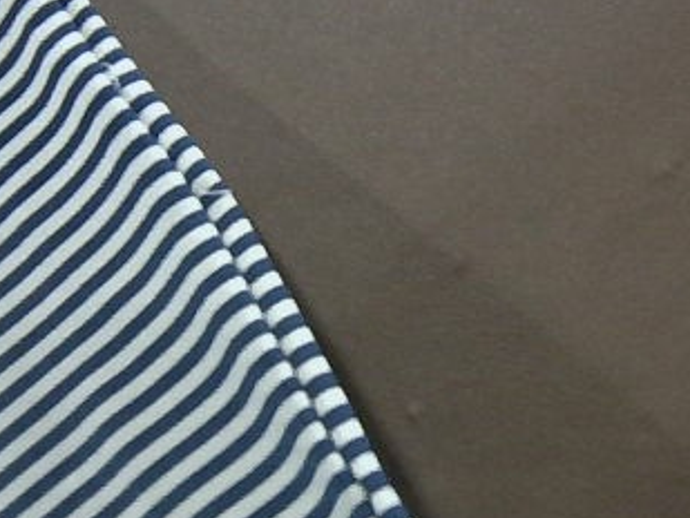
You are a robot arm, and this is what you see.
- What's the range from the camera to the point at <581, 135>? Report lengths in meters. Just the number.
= 0.196
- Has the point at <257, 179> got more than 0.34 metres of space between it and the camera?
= no
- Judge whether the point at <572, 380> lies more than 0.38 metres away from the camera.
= no
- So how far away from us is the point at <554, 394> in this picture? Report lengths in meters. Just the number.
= 0.192
